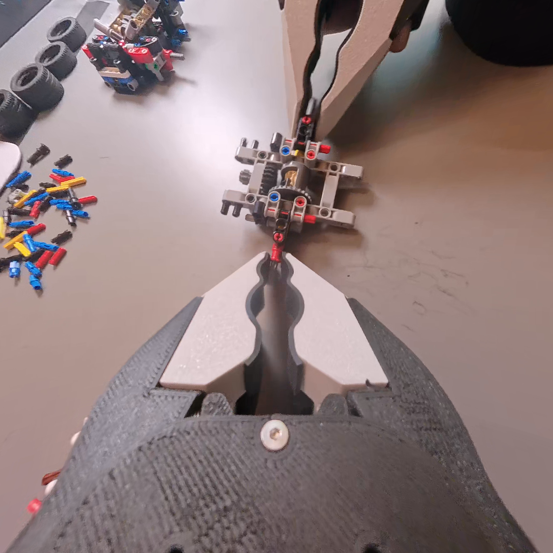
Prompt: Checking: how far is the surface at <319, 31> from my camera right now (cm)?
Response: 13.6 centimeters

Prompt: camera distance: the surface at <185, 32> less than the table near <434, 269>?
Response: No

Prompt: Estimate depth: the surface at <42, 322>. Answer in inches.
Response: 7.1 inches

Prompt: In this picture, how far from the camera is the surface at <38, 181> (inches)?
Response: 9.0 inches

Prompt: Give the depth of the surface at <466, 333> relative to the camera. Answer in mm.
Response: 125 millimeters

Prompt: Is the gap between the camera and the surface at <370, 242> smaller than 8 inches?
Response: Yes

